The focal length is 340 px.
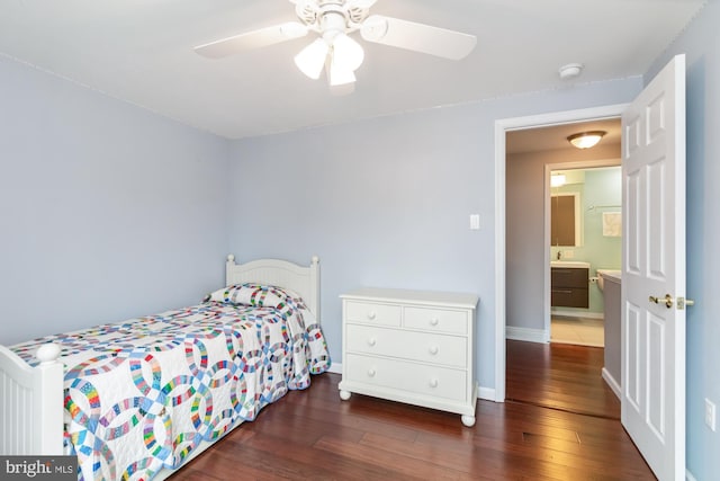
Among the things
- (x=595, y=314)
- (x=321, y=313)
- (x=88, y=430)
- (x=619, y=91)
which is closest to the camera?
(x=88, y=430)

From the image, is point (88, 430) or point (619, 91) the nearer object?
point (88, 430)

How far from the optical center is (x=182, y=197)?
9.89 feet

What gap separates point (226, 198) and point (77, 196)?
137cm

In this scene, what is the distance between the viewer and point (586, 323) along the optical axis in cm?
489

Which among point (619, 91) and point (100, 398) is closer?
point (100, 398)

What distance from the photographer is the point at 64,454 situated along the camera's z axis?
4.48 ft

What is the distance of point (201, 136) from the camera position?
3.22 m

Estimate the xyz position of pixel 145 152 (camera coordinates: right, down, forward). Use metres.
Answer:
(-1.72, -0.70, 2.70)

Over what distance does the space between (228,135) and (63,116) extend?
1407mm

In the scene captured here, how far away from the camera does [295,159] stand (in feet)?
10.7

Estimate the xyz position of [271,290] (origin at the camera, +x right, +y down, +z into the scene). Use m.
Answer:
(-0.78, 0.44, 2.98)

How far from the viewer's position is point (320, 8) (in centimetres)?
127

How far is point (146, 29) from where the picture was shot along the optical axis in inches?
66.4

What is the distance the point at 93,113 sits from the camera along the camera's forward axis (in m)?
2.34

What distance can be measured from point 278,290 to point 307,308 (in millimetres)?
320

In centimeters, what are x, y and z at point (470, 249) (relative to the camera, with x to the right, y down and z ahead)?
(87, 7, 262)

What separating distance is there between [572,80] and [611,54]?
291mm

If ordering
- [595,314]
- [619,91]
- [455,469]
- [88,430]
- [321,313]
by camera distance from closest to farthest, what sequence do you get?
[88,430] → [455,469] → [619,91] → [321,313] → [595,314]

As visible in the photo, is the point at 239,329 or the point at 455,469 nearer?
the point at 455,469

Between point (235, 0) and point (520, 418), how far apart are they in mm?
2910

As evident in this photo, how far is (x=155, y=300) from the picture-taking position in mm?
2775

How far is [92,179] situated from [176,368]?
1493 millimetres
